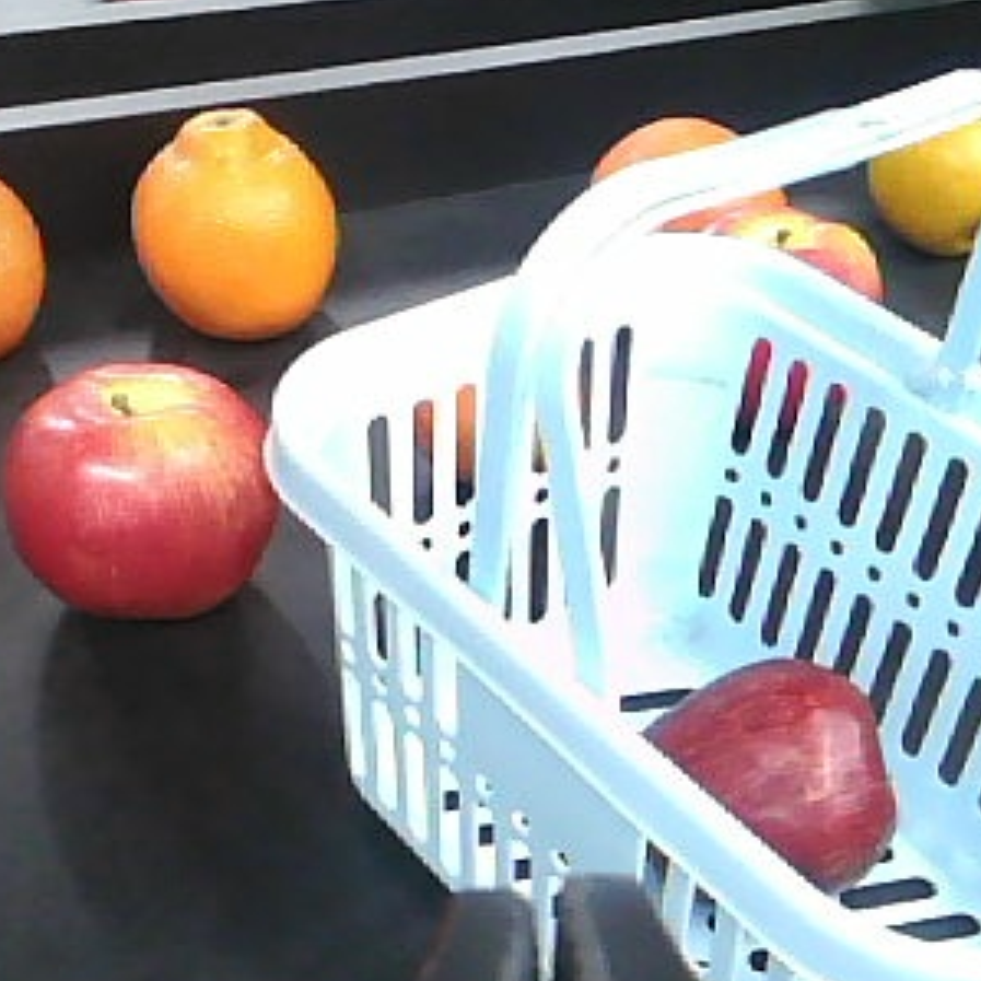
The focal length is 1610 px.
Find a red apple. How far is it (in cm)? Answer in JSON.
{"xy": [136, 490], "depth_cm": 54.2}
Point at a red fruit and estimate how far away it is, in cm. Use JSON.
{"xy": [775, 736], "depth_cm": 47.0}
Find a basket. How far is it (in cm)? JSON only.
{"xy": [733, 467], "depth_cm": 55.8}
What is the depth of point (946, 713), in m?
0.521
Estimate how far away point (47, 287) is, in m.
0.772
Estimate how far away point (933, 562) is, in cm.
60.8
